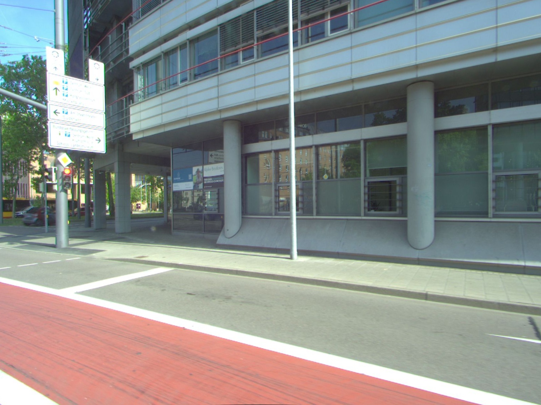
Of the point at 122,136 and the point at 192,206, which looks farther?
the point at 122,136

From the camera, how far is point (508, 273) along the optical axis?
7280 mm

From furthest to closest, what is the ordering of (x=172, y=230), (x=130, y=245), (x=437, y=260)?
1. (x=172, y=230)
2. (x=130, y=245)
3. (x=437, y=260)

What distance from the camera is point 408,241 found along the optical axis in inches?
335

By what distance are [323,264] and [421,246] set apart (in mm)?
2401

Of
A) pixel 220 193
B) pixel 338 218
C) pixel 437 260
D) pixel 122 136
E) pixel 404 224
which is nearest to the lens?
pixel 437 260

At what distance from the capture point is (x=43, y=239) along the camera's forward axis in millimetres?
16167

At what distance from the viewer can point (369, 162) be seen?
9.99 meters

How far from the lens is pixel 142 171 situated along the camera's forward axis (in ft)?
77.3

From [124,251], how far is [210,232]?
3928mm

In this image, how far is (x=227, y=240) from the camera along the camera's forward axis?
11.4 meters

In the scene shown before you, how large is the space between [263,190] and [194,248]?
310 cm

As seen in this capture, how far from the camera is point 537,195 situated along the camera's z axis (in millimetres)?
8009

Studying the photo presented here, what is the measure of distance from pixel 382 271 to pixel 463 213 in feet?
9.41

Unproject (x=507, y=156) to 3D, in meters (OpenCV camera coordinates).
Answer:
(5.69, -1.06, 8.30)

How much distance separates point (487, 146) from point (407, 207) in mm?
2317

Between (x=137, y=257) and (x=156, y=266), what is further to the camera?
(x=137, y=257)

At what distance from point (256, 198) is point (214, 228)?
295 cm

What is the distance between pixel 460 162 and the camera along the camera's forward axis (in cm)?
874

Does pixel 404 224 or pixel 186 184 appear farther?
pixel 186 184

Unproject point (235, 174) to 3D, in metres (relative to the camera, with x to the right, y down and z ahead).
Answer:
(-1.23, -0.91, 11.46)

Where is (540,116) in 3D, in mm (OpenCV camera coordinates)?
(5950, -1817, 7660)

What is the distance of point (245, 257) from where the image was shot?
9637mm
